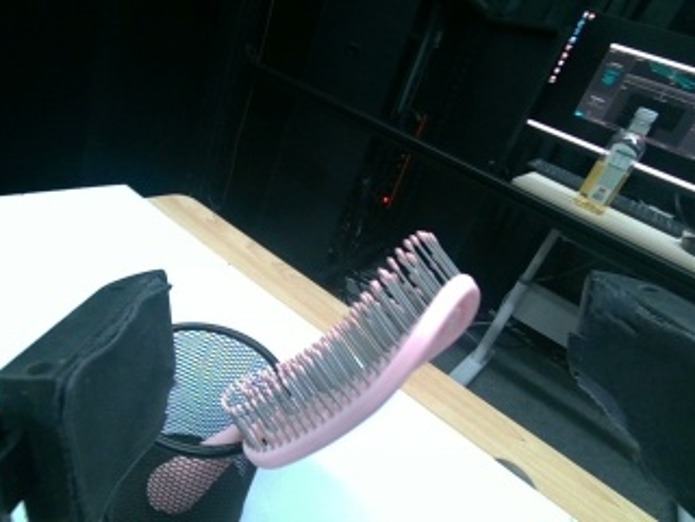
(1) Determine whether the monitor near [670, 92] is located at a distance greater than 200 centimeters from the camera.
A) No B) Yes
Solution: A) No
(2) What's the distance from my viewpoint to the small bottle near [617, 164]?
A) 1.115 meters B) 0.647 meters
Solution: A) 1.115 meters
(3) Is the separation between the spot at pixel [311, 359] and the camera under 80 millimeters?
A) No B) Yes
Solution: A) No
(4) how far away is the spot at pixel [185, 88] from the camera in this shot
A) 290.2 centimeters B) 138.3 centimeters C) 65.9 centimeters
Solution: B) 138.3 centimeters
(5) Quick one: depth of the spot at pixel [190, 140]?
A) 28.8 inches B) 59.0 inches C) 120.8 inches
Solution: B) 59.0 inches
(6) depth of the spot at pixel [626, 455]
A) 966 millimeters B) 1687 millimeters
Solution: B) 1687 millimeters
